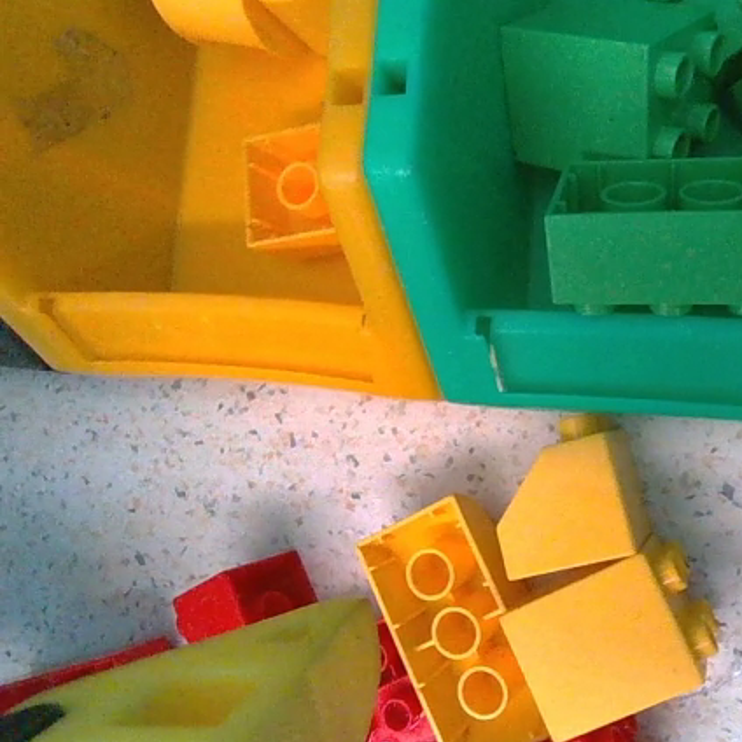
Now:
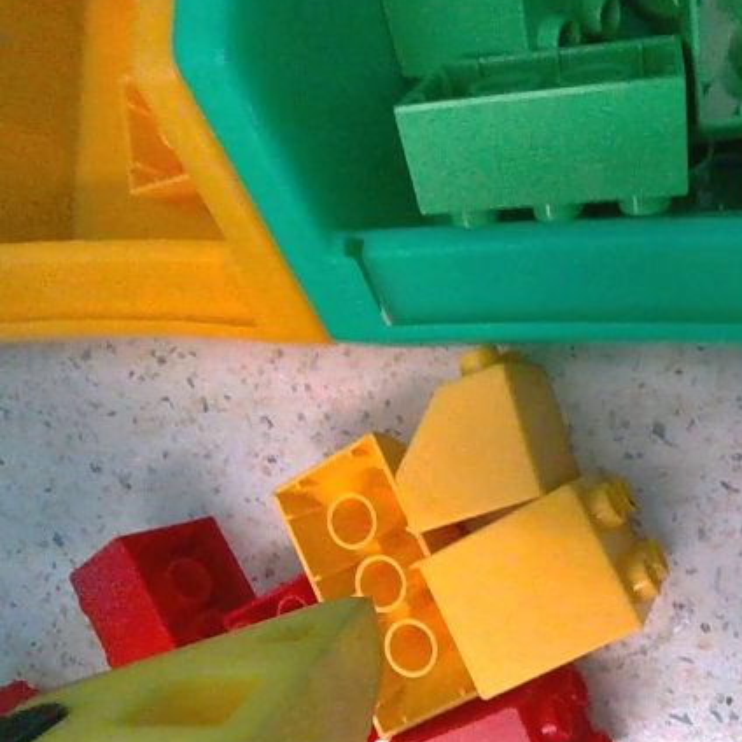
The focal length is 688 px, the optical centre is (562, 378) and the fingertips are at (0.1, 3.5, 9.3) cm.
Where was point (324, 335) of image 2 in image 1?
[439, 396]
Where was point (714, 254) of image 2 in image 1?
out of view
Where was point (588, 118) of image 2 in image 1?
[715, 237]
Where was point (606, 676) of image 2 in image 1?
[667, 714]
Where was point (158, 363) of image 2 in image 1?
[247, 398]
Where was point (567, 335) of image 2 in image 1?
[659, 410]
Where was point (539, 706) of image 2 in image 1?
[601, 738]
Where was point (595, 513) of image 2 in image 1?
[663, 578]
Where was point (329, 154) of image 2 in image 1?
[468, 242]
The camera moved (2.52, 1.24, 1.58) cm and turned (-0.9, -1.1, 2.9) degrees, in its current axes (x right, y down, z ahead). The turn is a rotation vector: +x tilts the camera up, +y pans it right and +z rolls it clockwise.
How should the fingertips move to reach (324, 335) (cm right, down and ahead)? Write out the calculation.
In image 1: (439, 396)
Lens distortion: small
With the camera's turn undone = (439, 396) rotated by (0.9, 1.1, -2.9) degrees = (453, 391)
Disparity in x = 453 - 324 = 129 px
Pixels from centre = 453 - 562 = -109 px
Depth = (focal length * move right - pixels from centre * move ahead) / disparity = (688 * 2.52 - (-109) * 1.58) / 129 = (1733.76 - (-172.22)) / 129 = 1905.98 / 129 = 14.8 cm
Right of the camera = (x - centre x) * depth / focal length = (324 - 562) * 14.8 / 688 = -5.1 cm
Down from the camera = (y - centre y) * depth / focal length = (335 - 378) * 14.8 / 688 = -0.9 cm
From the fingertips = (right, down, depth) - fingertips = (-5.1, -0.9, 14.8) - (0.1, 3.5, 9.3) = (-5.2, -4.4, 5.5) cm
Would the fingertips close on that exact spot? no
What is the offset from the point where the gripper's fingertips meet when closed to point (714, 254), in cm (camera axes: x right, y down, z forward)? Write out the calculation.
In image 1: out of view, so can't triangulate
Depth by eye ~ 12.1 cm
Right of the camera = (x - centre x) * depth / focal length = (714 - 562) * 12.1 / 688 = 2.7 cm
Down from the camera = (y - centre y) * depth / focal length = (254 - 378) * 12.1 / 688 = -2.2 cm
From the fingertips = (right, down, depth) - fingertips = (2.7, -2.2, 12.1) - (0.1, 3.5, 9.3) = (2.6, -5.7, 2.8) cm
Would the fingertips close on that exact spot? no
